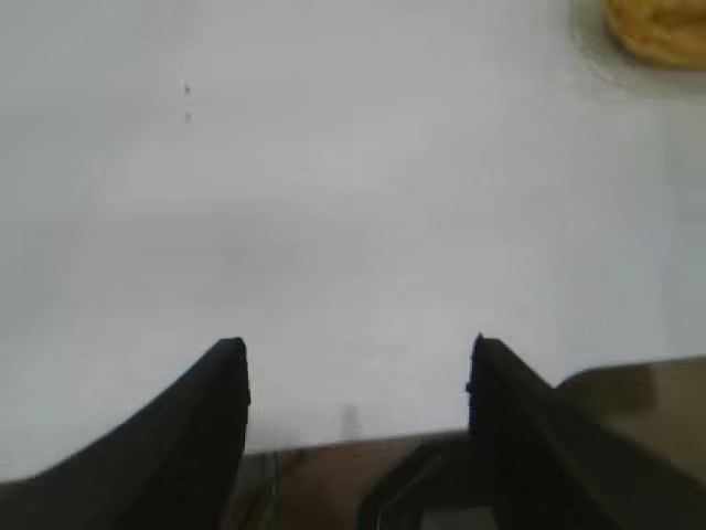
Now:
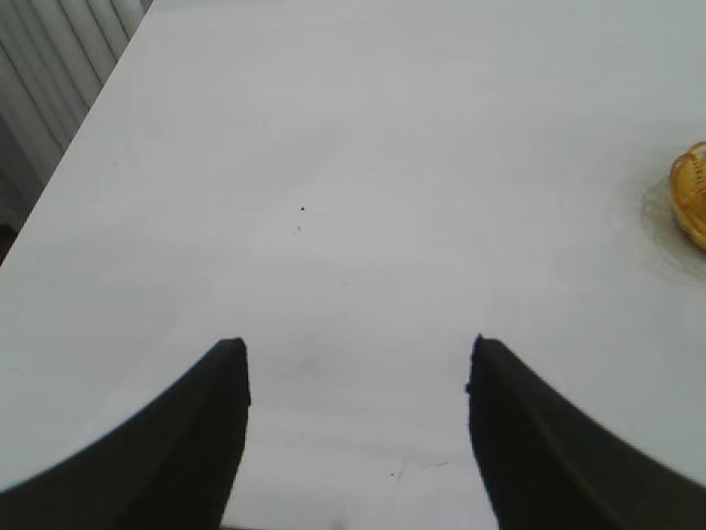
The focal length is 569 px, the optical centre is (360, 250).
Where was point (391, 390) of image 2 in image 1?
[326, 275]
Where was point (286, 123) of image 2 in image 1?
out of view
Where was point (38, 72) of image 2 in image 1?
out of view
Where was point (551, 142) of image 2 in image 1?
out of view
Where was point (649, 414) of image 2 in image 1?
[586, 249]
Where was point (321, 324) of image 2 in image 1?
[239, 217]
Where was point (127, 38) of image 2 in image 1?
out of view
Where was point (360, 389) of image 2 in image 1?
[293, 280]
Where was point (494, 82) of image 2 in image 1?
out of view
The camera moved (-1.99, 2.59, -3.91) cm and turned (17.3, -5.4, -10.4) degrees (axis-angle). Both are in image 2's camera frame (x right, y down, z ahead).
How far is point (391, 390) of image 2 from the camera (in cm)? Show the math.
Same point in image 1: (326, 275)
Lens distortion: small
With the camera's turn undone = (326, 275) rotated by (-17.3, 5.4, 10.4) degrees = (359, 452)
Shift in y = 452 - 390 = 62 px
Pixels from centre = 452 - 250 = 202 px
Depth = (focal length * move down - pixels from centre * move ahead) / shift = (569 * 2.59 - 202 * (-3.91)) / 62 = (1473.71 - (-789.82)) / 62 = 2263.53 / 62 = 36.5 cm
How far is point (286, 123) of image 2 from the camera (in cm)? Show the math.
Same point in image 1: out of view, so can't triangulate
Depth by eye ~ 51.2 cm
